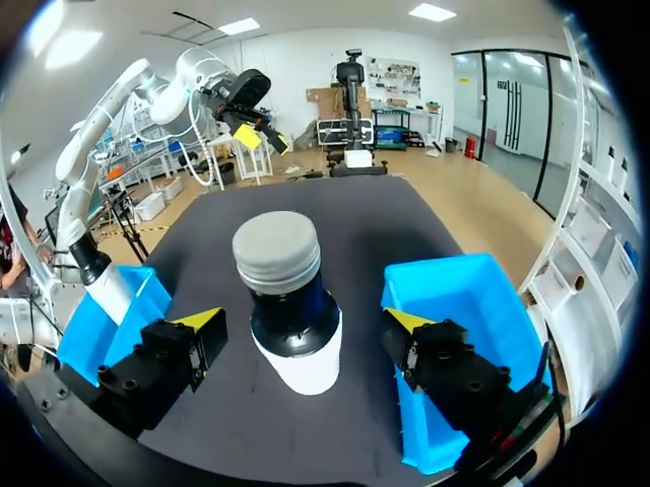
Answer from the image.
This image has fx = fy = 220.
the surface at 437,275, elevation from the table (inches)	2
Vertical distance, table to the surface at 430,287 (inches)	1
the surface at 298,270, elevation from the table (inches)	7
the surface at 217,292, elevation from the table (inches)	0
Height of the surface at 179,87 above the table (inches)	14
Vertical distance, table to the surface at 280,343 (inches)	5
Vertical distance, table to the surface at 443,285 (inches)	1
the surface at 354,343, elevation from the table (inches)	0
